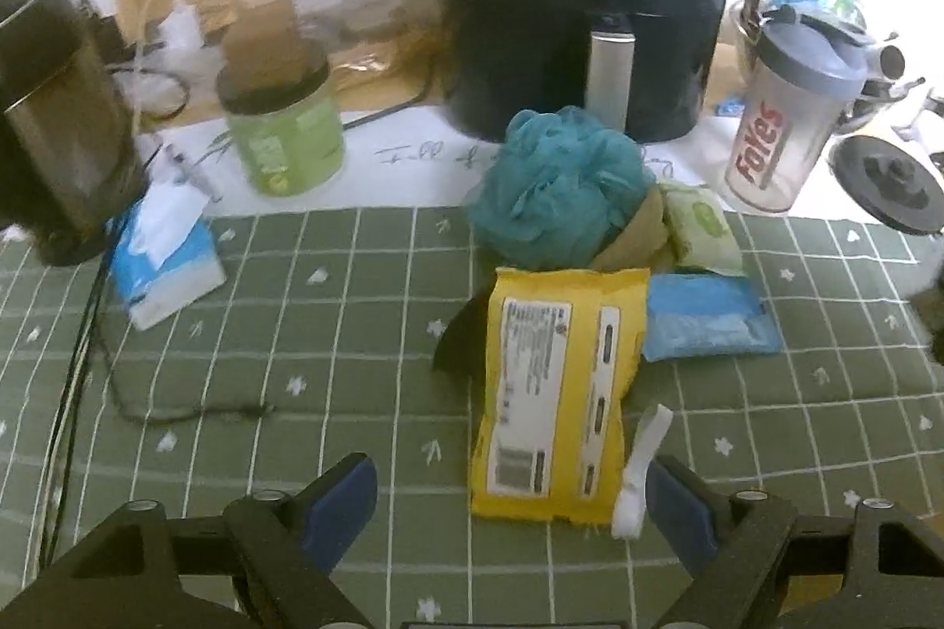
**Which horizontal direction in the image must a gripper holding the tissue pack at (x=155, y=293) go to deliver it to the yellow wipes pack at (x=566, y=331), left or right?**
Right

**Suppose the image is rotated so its left edge becomes the top edge. Would the yellow wipes pack at (x=566, y=331) be above or below the tissue pack at (x=155, y=293)?**
Below

